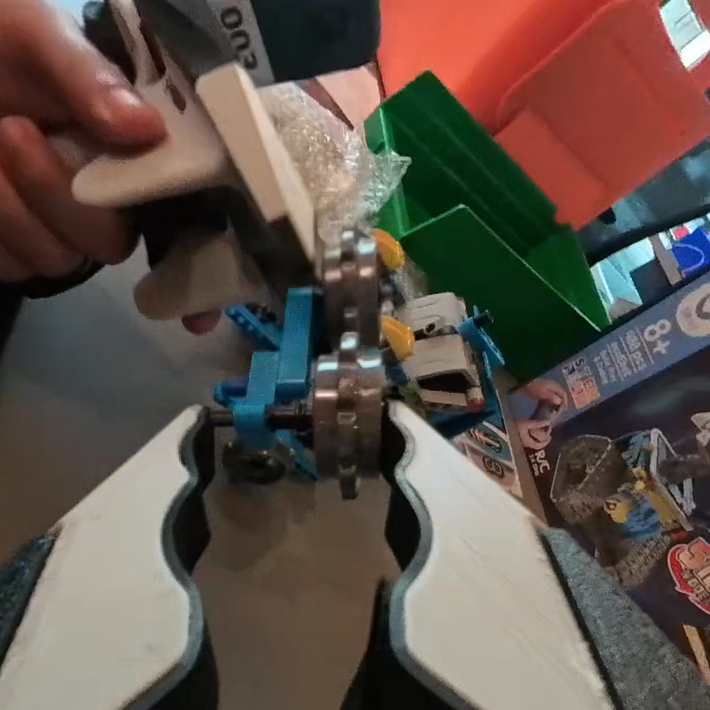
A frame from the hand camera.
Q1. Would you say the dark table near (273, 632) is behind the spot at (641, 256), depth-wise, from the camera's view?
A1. nope

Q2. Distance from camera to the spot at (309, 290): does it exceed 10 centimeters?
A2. yep

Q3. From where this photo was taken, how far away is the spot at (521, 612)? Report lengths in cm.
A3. Estimated at 7.4 centimeters.

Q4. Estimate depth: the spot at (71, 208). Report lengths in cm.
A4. It's 20.3 centimeters away.

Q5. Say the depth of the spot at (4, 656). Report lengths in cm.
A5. Roughly 6.2 centimeters from the viewpoint.

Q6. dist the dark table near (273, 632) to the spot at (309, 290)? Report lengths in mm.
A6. Just about 188 millimeters.

